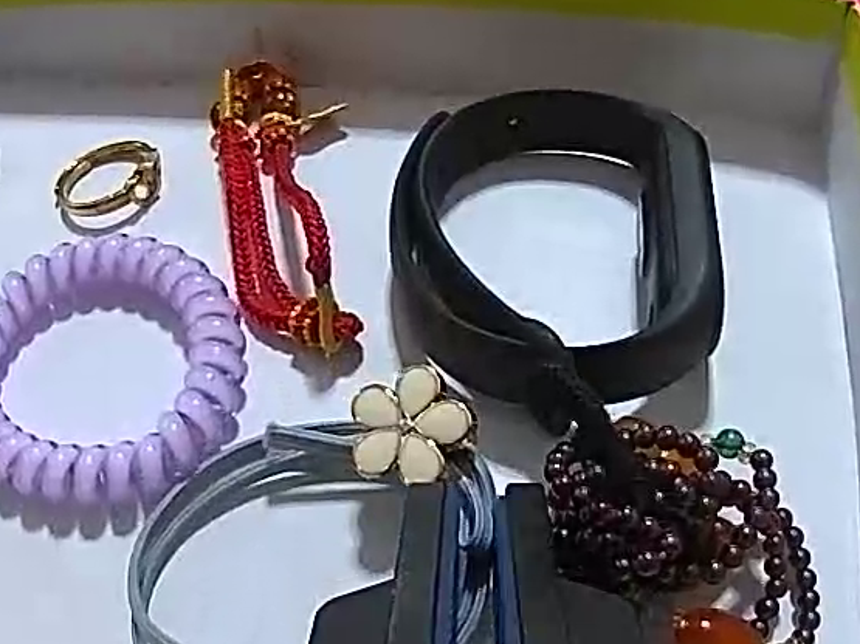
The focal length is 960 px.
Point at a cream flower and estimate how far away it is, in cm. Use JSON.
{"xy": [416, 421], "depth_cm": 12.9}
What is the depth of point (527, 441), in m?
0.144
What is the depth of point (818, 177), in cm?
17.7
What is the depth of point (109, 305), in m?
0.163
